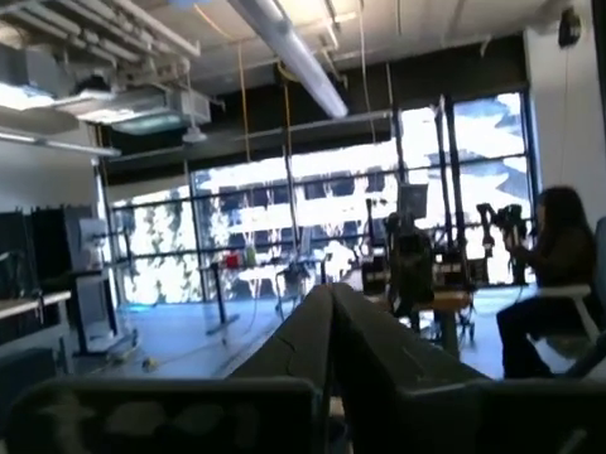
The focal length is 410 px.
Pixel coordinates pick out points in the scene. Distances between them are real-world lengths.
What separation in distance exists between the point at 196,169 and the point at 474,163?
340.2 cm

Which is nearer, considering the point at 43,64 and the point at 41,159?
the point at 43,64

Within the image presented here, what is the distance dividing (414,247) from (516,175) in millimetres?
4264

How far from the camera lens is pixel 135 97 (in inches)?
187.11

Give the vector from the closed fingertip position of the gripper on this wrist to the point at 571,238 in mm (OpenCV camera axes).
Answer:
(1600, 52, 2351)

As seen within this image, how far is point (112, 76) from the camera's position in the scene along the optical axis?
13.859ft

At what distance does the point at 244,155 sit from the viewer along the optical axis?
5.243 meters

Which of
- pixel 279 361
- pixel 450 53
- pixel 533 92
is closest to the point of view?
pixel 279 361

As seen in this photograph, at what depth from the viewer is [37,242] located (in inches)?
171.11

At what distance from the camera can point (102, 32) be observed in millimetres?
3489

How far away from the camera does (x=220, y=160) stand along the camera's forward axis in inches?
208.91

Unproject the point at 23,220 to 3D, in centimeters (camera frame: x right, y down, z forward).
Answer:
(-296.9, -7.4, 424.9)

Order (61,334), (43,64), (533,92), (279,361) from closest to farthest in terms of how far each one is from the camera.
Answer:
(279,361) < (43,64) < (61,334) < (533,92)

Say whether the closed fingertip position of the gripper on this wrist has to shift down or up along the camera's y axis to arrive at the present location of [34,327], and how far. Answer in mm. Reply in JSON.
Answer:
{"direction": "down", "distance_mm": 913}

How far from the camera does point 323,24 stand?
12.457ft

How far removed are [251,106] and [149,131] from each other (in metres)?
1.463

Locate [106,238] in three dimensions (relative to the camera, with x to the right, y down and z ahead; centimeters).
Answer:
(-245.3, 14.9, 504.0)

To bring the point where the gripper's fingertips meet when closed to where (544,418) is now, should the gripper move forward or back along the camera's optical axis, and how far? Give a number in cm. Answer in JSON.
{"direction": "back", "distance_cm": 7.3}

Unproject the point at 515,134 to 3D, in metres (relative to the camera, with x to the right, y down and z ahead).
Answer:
(2.311, -1.009, 4.472)

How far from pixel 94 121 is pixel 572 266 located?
5.463 metres

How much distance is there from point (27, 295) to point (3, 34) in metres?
2.314

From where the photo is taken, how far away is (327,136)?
498.7cm

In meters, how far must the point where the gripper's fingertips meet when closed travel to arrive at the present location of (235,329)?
4.938

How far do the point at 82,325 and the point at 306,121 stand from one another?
3.490 meters

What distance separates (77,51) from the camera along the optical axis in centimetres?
377.4
